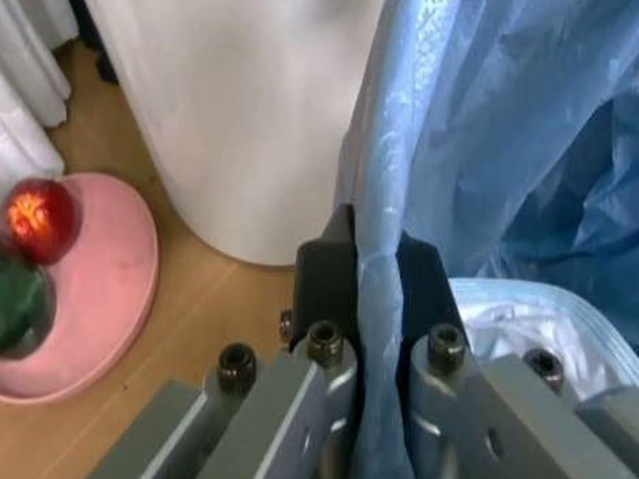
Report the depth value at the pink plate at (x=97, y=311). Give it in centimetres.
about 51.1 cm
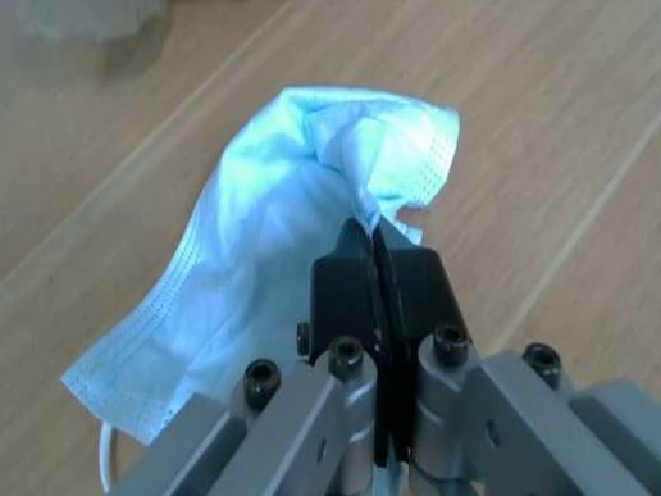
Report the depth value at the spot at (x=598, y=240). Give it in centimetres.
about 17.2 cm
